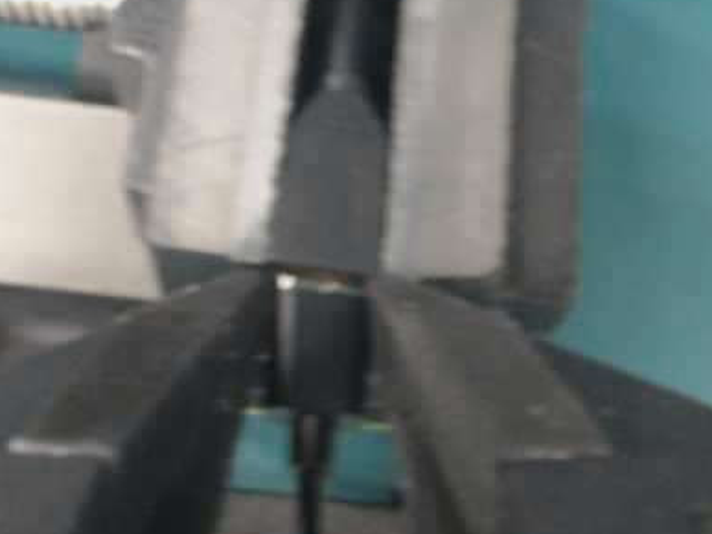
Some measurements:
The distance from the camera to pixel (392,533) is 211 mm.
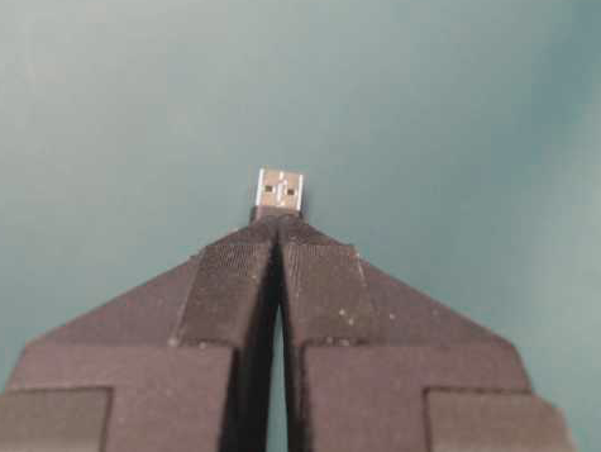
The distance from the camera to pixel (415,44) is 262 mm.
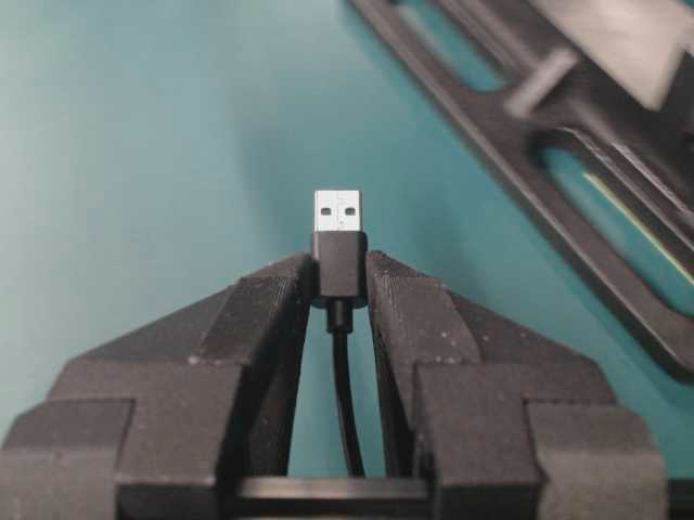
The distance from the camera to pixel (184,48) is 268 mm.
